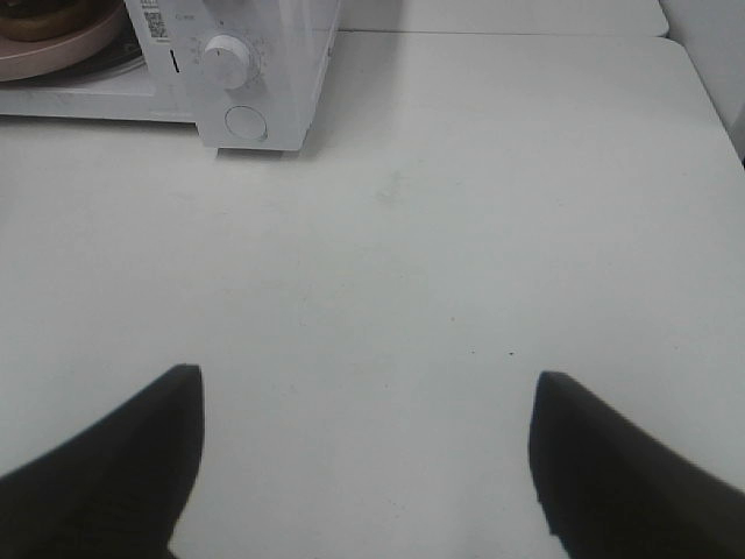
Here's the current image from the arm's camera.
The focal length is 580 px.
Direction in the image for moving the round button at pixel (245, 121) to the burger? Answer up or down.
up
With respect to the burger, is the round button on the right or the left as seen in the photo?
right
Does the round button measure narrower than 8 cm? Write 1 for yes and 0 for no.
1
